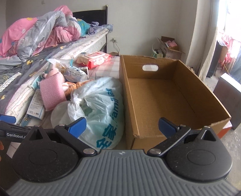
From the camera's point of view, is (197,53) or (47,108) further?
(197,53)

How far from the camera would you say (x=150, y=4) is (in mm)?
1501

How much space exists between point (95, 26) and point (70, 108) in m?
1.795

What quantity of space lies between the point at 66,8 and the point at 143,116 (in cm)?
163.2

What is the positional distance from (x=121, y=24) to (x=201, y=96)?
195.4cm

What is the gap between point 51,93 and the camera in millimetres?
314

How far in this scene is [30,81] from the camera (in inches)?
14.12

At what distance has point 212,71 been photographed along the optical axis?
1.653 meters

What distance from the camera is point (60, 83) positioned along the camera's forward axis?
0.326 m

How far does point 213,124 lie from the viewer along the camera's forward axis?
0.180 m

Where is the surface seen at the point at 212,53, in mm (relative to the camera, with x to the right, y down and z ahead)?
(1410, -616, 1261)

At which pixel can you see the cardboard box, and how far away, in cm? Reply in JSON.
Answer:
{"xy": [151, 96], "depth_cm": 43.8}

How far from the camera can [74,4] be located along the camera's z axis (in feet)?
4.976

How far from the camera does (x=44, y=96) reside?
308 millimetres

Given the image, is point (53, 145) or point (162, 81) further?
point (162, 81)

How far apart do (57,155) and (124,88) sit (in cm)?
24.4

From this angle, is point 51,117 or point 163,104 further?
point 163,104

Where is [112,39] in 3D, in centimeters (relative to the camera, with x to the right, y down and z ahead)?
(-18.1, -101.3, 198.0)
